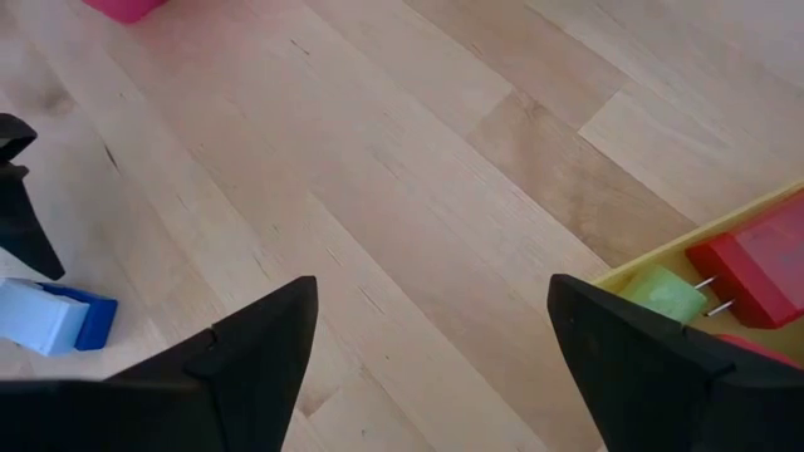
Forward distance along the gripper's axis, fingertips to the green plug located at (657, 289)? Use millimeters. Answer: It's 72 mm.
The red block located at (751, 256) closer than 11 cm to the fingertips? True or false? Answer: false
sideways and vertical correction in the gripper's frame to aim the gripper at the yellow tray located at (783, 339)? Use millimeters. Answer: Move 175 mm right and 65 mm down.
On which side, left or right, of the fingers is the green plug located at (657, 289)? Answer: Hmm, right.
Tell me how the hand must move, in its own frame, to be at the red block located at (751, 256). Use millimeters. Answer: You'd move 148 mm right, 21 mm down and 72 mm forward.
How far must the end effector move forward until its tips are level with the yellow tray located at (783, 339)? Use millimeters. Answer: 70 mm ahead.
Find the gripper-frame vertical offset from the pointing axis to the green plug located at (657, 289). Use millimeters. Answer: It's 38 mm down in the gripper's frame.
